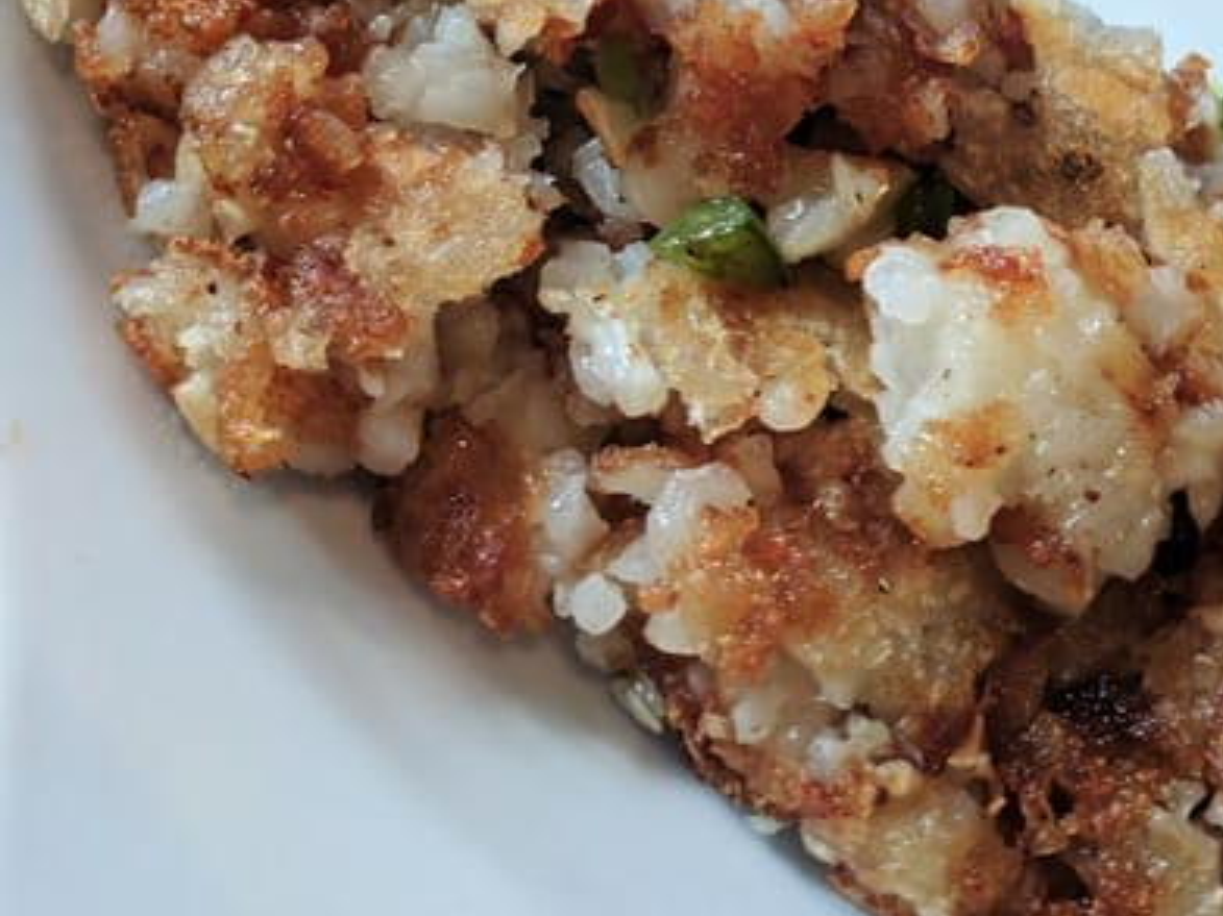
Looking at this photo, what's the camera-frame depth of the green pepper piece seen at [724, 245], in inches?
14.5 in.

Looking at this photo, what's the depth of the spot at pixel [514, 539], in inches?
14.4 in.

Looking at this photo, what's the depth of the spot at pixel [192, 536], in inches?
14.2 in.

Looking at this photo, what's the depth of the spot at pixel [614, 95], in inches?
14.9 in.

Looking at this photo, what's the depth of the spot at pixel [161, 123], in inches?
15.0 in.

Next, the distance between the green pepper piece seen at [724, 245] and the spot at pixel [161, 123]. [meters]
0.075 m.

